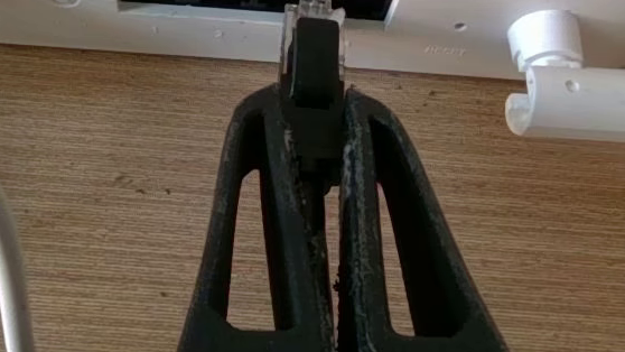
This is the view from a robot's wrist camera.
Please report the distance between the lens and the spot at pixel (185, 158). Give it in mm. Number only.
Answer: 152
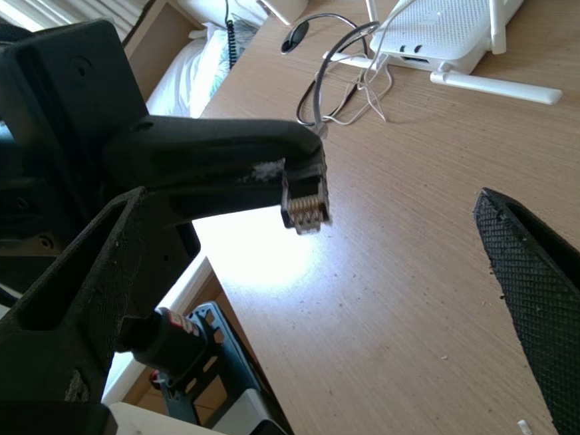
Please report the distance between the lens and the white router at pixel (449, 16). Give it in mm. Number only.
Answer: 535
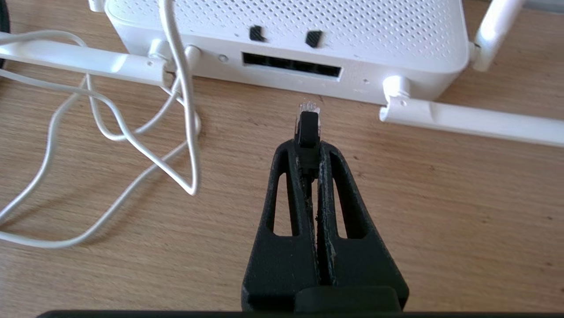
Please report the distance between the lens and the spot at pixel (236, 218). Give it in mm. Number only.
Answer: 146
